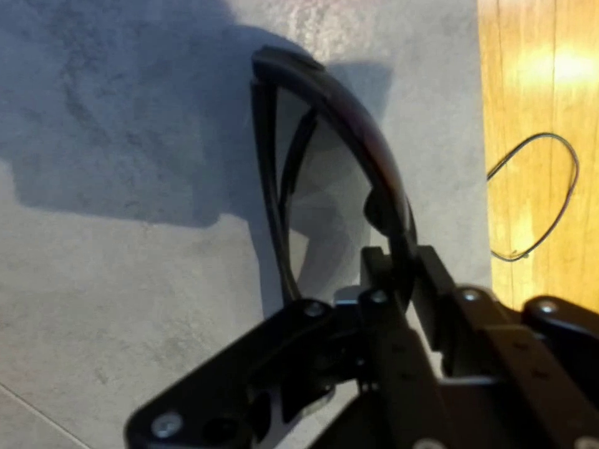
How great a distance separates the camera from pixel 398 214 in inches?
5.38

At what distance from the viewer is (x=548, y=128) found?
1.214 metres

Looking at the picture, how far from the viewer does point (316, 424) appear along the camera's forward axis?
26.7 cm

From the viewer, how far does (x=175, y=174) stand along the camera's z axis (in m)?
0.158

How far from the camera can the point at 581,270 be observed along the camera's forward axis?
5.299 feet

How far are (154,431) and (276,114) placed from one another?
0.102 metres

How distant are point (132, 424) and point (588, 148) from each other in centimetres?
150.1

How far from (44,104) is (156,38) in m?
0.038

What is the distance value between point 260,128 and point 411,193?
0.239 ft

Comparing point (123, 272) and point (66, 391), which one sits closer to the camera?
point (123, 272)

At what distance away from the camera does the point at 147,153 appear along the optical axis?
0.495 ft

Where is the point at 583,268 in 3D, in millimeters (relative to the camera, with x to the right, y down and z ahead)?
(1021, 158, 1610)

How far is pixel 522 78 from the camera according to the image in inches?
43.57

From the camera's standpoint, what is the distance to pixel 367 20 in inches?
5.64

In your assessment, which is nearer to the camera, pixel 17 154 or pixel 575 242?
pixel 17 154

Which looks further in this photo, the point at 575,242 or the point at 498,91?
the point at 575,242

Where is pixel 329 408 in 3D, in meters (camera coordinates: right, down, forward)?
(0.017, 0.105, 0.261)

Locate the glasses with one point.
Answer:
(370, 140)
